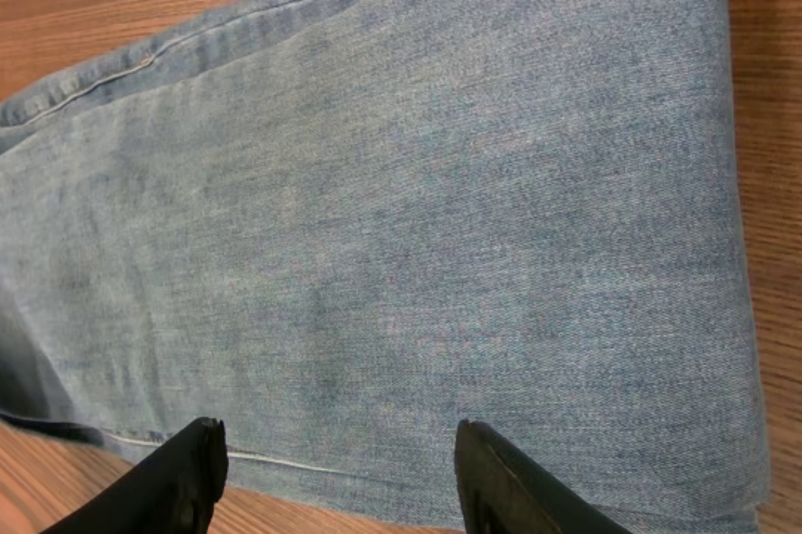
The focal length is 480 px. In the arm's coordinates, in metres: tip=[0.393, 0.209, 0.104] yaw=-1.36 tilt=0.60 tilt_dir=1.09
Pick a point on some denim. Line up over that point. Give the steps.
Denim: pixel (342, 224)
Where the gripper would land: (462, 344)
Gap right in the picture: about -0.051 m
Gap up in the picture: about 0.046 m
Picture right, in the arm's axes = (cos(yaw), sin(yaw)) = (cos(-1.36), sin(-1.36)) = (0.209, -0.978)
Picture up, in the arm's axes = (-sin(yaw), cos(yaw)) = (0.978, 0.209)
Move = gap right * picture right + gap up * picture up = -0.051 * (0.209, -0.978) + 0.046 * (0.978, 0.209) = (0.034, 0.059) m
Target = tip + move = (0.393, 0.209) + (0.034, 0.059) = (0.427, 0.268) m
Distance to move = sqrt(0.034^2 + 0.059^2) = 0.068 m
Lined up before moving (within 0.02 m)? 0.068 >= 0.02, so no
